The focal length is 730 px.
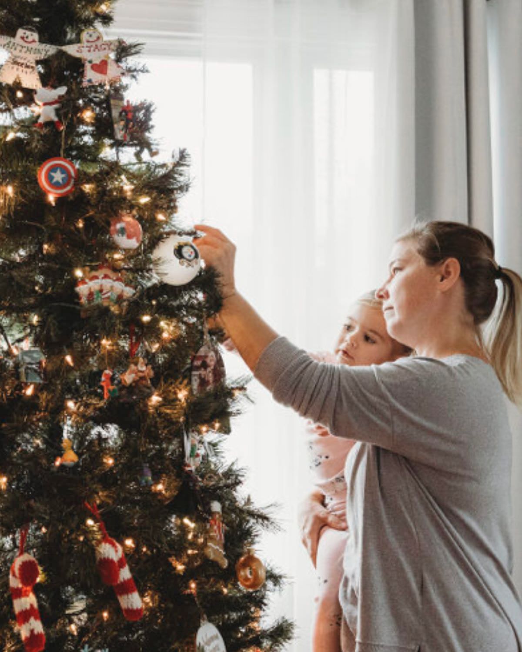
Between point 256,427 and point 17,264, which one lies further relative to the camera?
point 256,427

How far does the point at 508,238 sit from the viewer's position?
254 centimetres

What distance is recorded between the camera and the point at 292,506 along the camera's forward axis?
228 cm

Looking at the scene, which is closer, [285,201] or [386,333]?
[386,333]

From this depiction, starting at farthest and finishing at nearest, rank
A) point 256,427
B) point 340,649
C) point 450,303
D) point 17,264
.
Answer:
1. point 256,427
2. point 340,649
3. point 450,303
4. point 17,264

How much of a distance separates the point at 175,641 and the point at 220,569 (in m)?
0.15

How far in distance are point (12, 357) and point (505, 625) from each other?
0.98 m

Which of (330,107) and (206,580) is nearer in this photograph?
(206,580)

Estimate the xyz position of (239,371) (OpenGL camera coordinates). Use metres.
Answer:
(-0.07, -0.14, -2.29)

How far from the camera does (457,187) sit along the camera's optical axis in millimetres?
2463

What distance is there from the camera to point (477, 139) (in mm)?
2479

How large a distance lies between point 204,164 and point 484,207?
0.95m

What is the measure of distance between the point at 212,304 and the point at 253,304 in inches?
40.2

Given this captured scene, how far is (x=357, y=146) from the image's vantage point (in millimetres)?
2457

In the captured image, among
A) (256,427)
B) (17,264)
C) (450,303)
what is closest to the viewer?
(17,264)

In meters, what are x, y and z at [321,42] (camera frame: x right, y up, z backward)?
(0.20, 0.94, -2.43)

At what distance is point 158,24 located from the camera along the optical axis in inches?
95.1

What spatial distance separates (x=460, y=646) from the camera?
1.26m

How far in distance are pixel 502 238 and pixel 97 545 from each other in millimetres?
1890

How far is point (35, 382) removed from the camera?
1.17 meters

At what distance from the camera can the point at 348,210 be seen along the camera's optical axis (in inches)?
96.0

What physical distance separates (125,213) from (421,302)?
591 mm

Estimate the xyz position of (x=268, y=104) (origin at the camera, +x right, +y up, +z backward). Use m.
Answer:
(0.02, 0.71, -2.36)
